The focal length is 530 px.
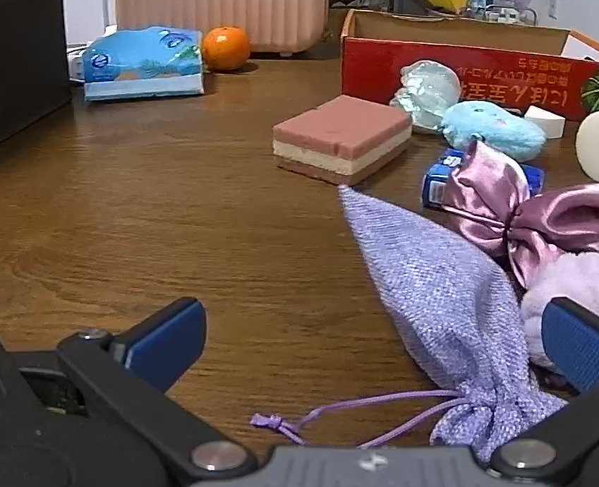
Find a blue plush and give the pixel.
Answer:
(492, 127)

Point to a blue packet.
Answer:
[442,180]

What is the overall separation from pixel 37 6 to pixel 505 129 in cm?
46.4

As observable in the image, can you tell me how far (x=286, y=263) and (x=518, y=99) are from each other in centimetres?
35.2

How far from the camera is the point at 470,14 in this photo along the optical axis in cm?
222.2

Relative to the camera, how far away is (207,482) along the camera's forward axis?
0.061m

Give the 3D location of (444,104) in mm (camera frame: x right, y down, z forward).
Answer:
(126, -121, 438)

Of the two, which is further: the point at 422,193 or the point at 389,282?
the point at 422,193

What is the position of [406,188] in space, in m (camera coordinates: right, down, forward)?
(0.076, -0.040, 0.373)

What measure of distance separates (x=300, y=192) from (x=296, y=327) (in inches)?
5.53

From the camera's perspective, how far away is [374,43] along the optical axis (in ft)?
1.608

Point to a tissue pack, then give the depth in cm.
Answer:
(146, 63), 52.4 cm

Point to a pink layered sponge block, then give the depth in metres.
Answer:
(343,137), 0.367 metres

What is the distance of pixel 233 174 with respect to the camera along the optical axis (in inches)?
15.52

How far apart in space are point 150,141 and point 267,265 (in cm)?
21.5

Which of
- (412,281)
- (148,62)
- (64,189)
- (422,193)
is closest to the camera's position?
(412,281)

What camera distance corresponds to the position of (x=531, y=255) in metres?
0.246

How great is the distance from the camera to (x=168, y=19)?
0.676 metres

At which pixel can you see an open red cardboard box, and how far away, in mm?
[485, 60], 483 mm

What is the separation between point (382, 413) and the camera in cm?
20.2

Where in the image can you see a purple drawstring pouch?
(442,300)

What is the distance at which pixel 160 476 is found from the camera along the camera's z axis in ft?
0.197

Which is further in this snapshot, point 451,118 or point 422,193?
point 451,118
